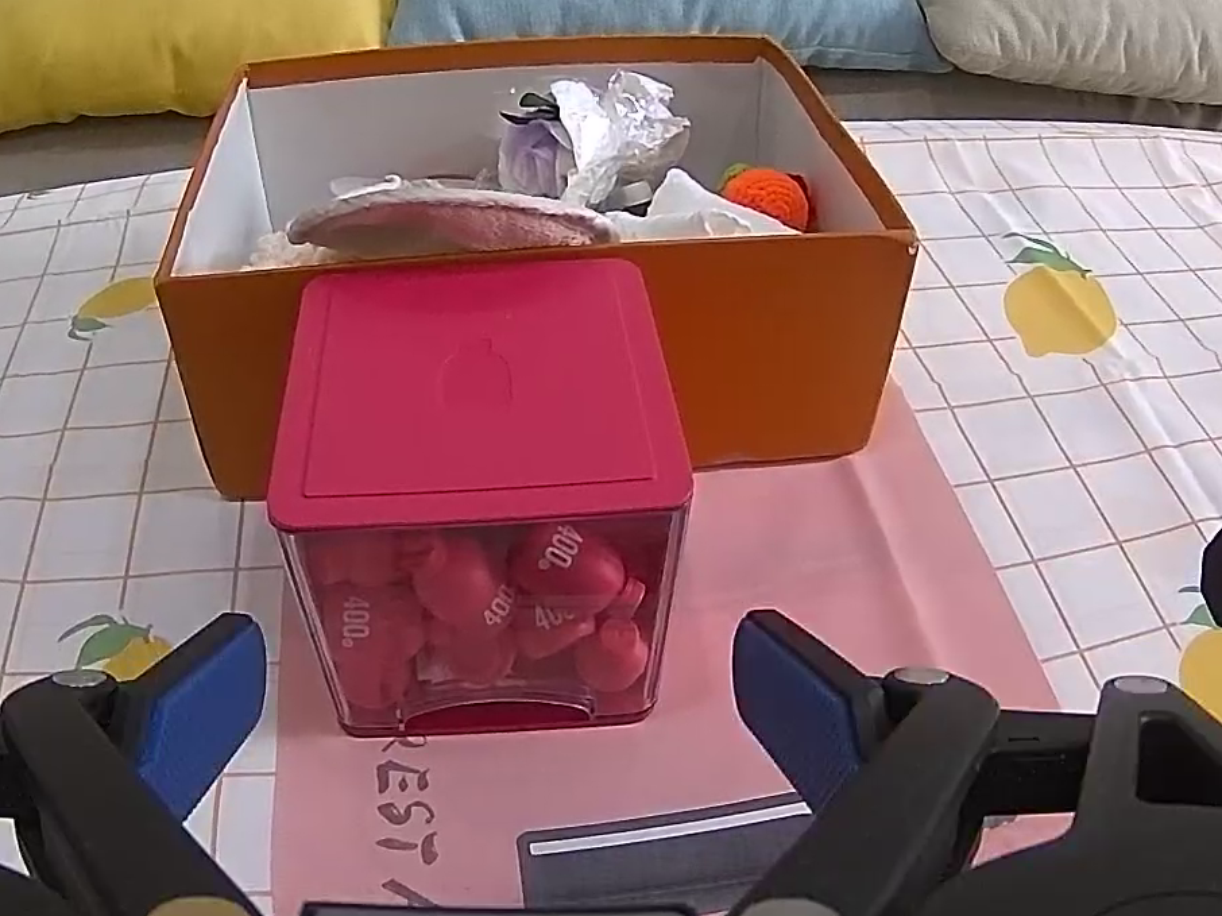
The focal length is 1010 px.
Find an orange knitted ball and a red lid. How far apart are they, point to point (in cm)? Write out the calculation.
Orange knitted ball: at (765, 196), depth ≈ 43.8 cm
Red lid: at (482, 389), depth ≈ 30.0 cm
Offset in the image plane ≈ 15.3 cm
Depth offset = 43.8 - 30.0 = 13.8 cm
Distance = √(offset in the image plane² + depth offset²) = √(15.3² + 13.8²) = 20.6 cm
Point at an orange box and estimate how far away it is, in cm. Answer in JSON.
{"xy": [765, 328], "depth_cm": 37.4}
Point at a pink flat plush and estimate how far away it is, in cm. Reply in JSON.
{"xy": [448, 223], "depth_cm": 33.9}
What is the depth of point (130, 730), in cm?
9.6
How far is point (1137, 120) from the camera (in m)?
0.728
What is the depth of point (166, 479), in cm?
43.6
